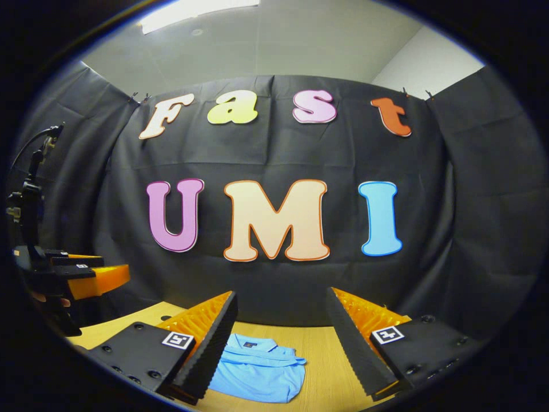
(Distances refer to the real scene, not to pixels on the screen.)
Q: how far is it the point at (257,96) to the point at (189,149)
Round it.
A: 0.44 metres
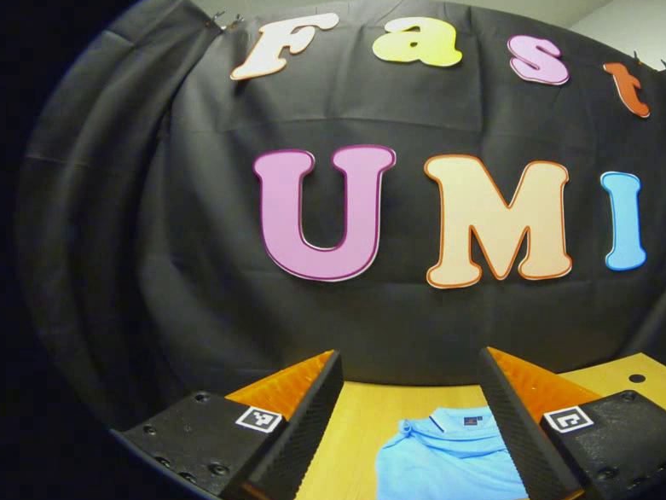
Q: how far is it the point at (256,269) to the point at (480,139)
Round it.
A: 0.56 metres
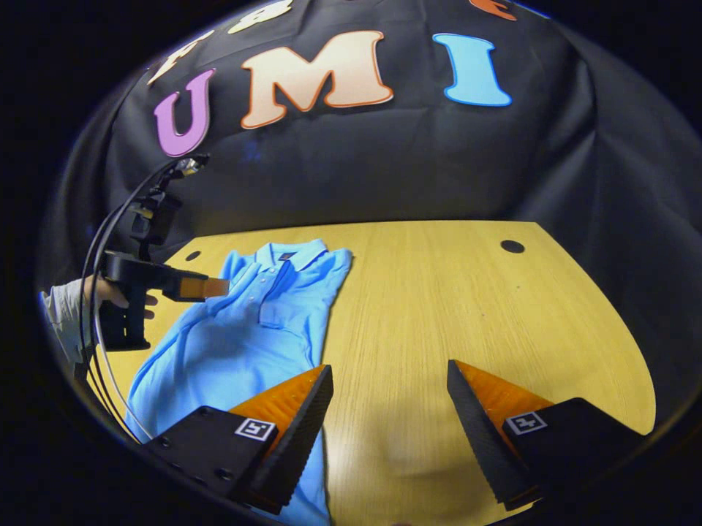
Q: how far is it the shirt at pixel (236,337) to the point at (565,288)
Round it.
A: 0.54 metres
